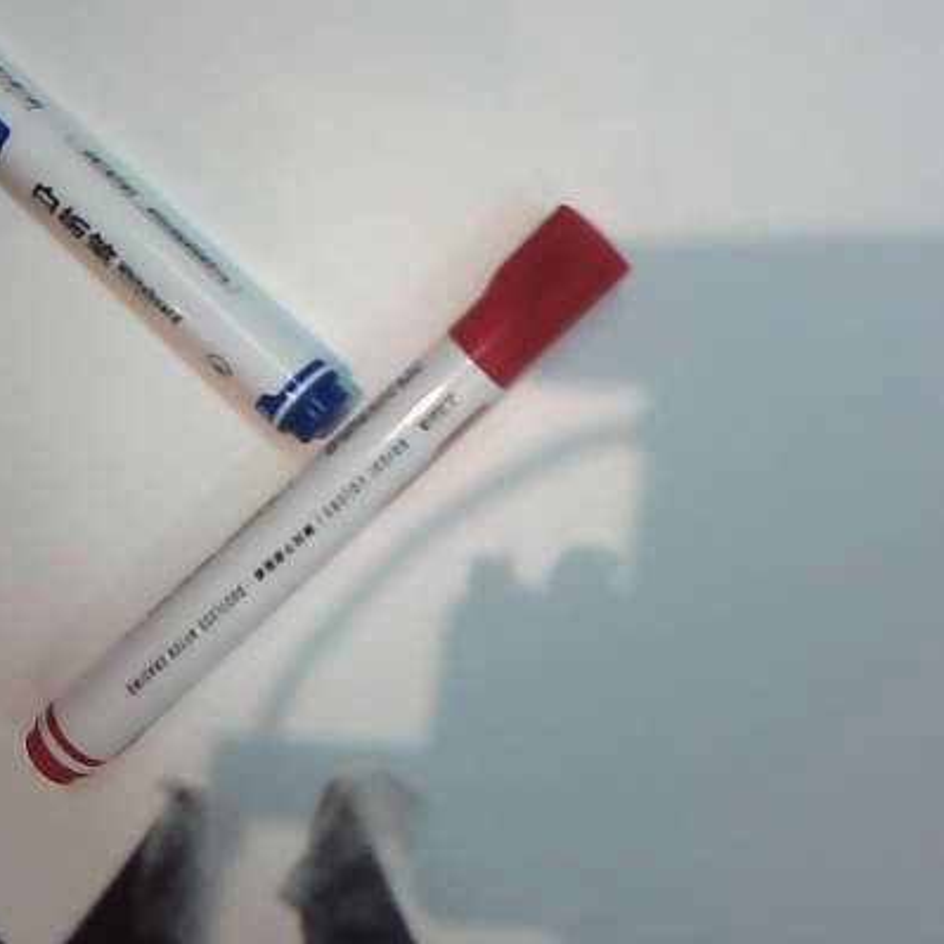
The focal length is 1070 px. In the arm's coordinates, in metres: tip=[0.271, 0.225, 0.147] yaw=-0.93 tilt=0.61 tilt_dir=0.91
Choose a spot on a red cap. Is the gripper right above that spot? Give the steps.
Red cap: pixel (566, 268)
Spot straight below the gripper: (431, 591)
Offset right in the image ~ 0.024 m
Offset up in the image ~ 0.059 m
Image right, in the arm's axes = (cos(yaw), sin(yaw)) = (cos(-0.93), sin(-0.93)) = (0.598, -0.802)
Image up, in the arm's axes = (-sin(yaw), cos(yaw)) = (0.802, 0.598)
Move = offset right * image right + offset up * image up = 0.024 * (0.598, -0.802) + 0.059 * (0.802, 0.598) = (0.062, 0.016) m
New position = tip + move = (0.271, 0.225) + (0.062, 0.016) = (0.333, 0.241) m
Length of the move = sqrt(0.062**2 + 0.016**2) = 0.064 m
Lined up (within 0.02 m)? 0.064 >= 0.02, so no
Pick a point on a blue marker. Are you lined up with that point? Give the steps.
Blue marker: pixel (76, 188)
Spot straight below the gripper: (431, 591)
Offset right in the image ~ -0.067 m
Offset up in the image ~ 0.075 m
Image right, in the arm's axes = (cos(yaw), sin(yaw)) = (cos(-0.93), sin(-0.93)) = (0.598, -0.802)
Image up, in the arm's axes = (-sin(yaw), cos(yaw)) = (0.802, 0.598)
Move = offset right * image right + offset up * image up = -0.067 * (0.598, -0.802) + 0.075 * (0.802, 0.598) = (0.020, 0.099) m
New position = tip + move = (0.271, 0.225) + (0.020, 0.099) = (0.291, 0.324) m
Length of the move = sqrt(0.020**2 + 0.099**2) = 0.101 m
Lined up (within 0.02 m)? 0.101 >= 0.02, so no
